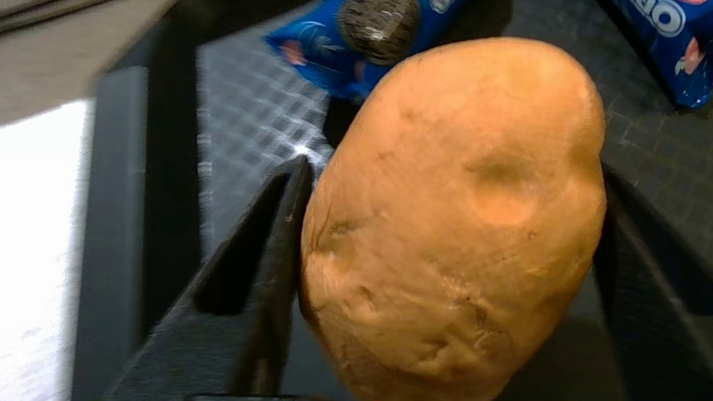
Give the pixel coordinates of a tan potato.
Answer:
(454, 228)

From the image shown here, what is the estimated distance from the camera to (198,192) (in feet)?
0.788

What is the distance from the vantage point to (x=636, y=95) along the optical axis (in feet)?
0.743

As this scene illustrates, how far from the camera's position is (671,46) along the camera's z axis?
0.206m

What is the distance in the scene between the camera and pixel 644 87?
228 millimetres

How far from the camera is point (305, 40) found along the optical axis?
0.211 meters

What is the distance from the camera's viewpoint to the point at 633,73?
23.1 cm

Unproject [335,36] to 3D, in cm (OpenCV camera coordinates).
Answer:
(-0.9, -7.2, 21.1)

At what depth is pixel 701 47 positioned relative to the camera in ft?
0.659

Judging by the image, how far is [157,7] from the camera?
29.7cm
